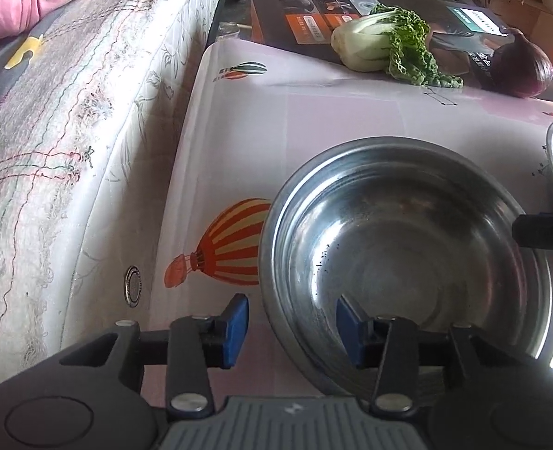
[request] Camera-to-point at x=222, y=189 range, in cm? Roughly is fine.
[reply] 25
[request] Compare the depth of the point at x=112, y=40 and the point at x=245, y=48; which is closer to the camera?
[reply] point at x=112, y=40
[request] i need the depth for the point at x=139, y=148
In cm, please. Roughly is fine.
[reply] 36
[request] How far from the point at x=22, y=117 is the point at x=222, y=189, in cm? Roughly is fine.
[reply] 18
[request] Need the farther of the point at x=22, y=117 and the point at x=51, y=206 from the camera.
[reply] point at x=22, y=117
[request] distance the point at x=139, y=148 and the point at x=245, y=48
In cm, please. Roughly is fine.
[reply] 17
